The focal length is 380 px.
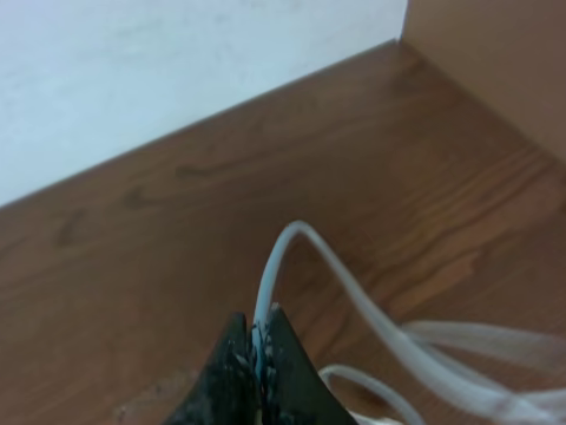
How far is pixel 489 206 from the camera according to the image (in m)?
0.437

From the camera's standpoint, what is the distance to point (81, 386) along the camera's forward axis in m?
0.340

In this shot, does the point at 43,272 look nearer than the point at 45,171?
Yes

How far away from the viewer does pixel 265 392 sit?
0.067 meters

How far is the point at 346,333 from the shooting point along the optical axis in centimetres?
36.5

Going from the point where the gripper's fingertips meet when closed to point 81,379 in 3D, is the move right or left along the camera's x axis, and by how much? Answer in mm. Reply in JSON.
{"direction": "left", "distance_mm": 181}

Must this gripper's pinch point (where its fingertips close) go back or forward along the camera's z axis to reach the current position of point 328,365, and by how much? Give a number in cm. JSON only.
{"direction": "forward", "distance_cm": 25.5}

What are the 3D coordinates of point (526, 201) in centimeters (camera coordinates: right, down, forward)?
(26.4, -1.2, 44.0)

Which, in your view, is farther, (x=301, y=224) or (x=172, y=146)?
(x=172, y=146)

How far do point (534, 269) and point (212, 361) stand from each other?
411 mm

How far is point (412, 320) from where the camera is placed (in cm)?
37.0

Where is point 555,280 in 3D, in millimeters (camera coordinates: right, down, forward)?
(259, 65, 388)

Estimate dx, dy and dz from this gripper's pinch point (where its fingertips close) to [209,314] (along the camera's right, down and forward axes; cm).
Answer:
(-6.5, 6.7, 28.3)

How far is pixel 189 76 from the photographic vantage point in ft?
1.513

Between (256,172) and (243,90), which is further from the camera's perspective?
(243,90)

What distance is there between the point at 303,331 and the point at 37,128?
14.44 inches

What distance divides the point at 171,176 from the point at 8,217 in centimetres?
20.9

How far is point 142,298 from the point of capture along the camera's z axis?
387 mm

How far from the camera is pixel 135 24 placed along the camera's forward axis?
0.384 meters

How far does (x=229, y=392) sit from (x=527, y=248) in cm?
42.7

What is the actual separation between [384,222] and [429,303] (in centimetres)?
9.6

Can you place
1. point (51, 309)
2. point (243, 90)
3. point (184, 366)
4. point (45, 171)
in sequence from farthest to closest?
1. point (243, 90)
2. point (45, 171)
3. point (51, 309)
4. point (184, 366)

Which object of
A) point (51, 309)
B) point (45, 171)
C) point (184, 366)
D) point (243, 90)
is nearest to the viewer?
point (184, 366)

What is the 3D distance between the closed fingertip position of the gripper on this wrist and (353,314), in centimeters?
29.7

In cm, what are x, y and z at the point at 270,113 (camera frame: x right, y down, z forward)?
(-1.8, -13.6, 52.8)

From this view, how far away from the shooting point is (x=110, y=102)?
43.2 centimetres

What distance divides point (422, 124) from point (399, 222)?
156 mm
